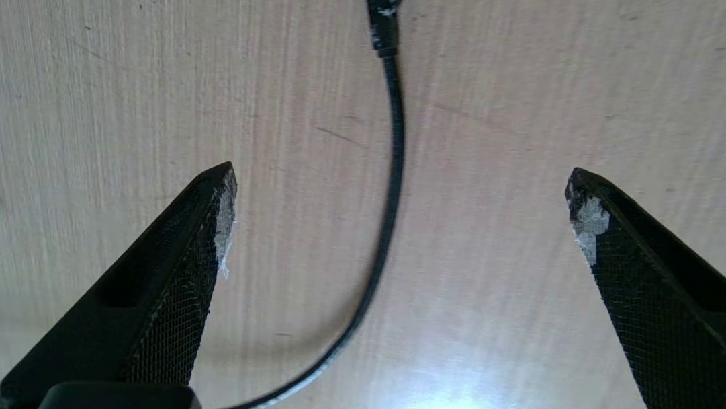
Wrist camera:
**As seen in the photo, which lies farther from the camera: the spot at pixel <282, 11> or the spot at pixel <95, 224>?**
spot at pixel <95, 224>

**what depth is the spot at pixel <214, 44> at
Give it in meters. Leave out the unit.**
0.171

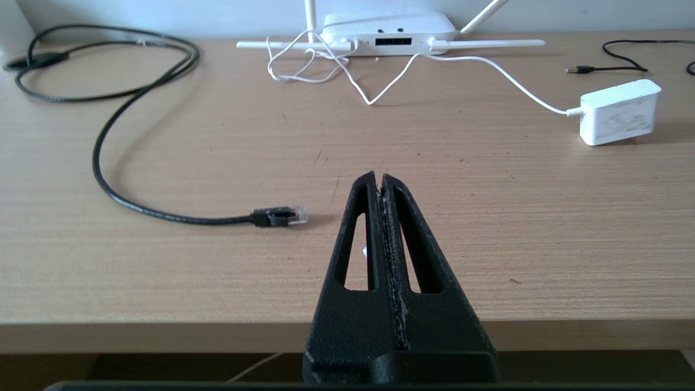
**As seen in the photo, which lies farther from the camera: the spot at pixel <477, 143> or the spot at pixel <486, 318>?**
spot at pixel <477, 143>

**what depth is the spot at pixel <35, 38> at
Give it in meters. Leave out the unit.**
0.585

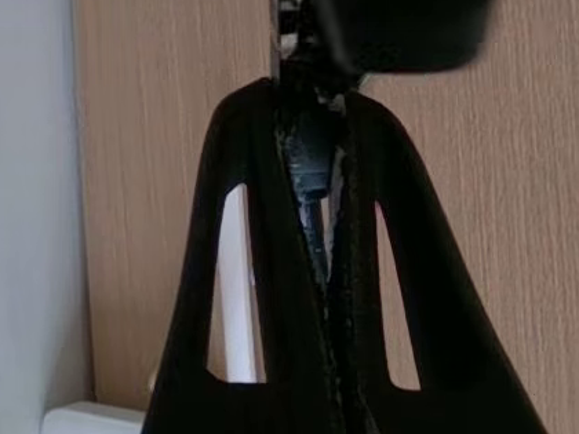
**As seen in the photo, which lies farther from the camera: the spot at pixel <443, 115> or the spot at pixel <18, 208>?**
spot at pixel <18, 208>

**what depth is the spot at pixel <286, 405> at
Give it in meters. Leave out the unit.**
0.084

